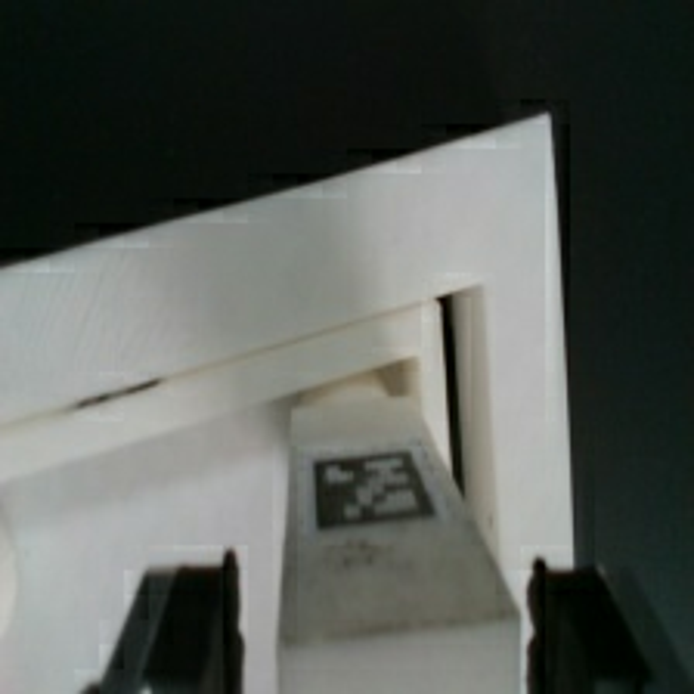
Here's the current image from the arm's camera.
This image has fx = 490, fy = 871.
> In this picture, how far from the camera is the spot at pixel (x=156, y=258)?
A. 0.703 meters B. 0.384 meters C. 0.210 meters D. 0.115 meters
D.
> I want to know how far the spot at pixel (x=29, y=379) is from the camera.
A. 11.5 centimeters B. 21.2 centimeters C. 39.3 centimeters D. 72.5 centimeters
A.
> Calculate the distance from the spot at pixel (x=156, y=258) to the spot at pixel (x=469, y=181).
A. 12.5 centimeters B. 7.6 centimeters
B.
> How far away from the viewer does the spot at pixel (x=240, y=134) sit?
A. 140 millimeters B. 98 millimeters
A.
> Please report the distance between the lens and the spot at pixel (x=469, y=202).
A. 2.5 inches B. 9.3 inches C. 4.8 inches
C.
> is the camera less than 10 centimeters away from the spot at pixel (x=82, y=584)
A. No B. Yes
A.
